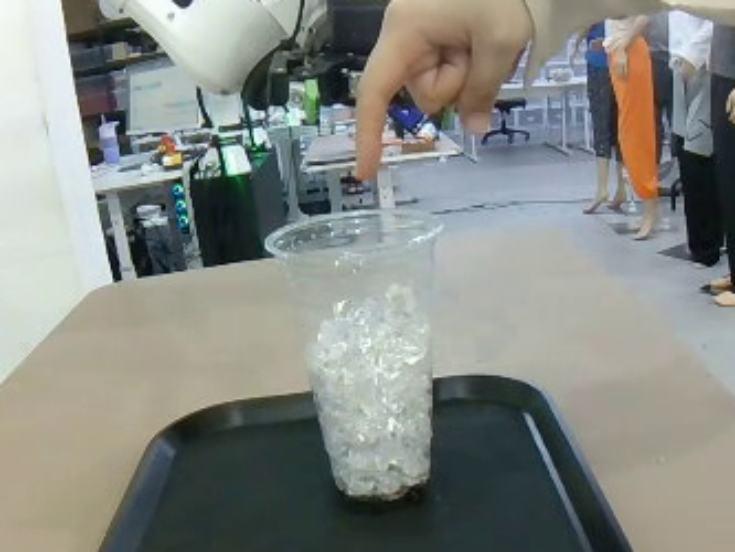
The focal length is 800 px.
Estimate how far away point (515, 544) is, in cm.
36.7
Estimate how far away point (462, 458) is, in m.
0.450
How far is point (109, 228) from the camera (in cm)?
298.0
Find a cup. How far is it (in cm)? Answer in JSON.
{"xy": [356, 266], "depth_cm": 37.5}
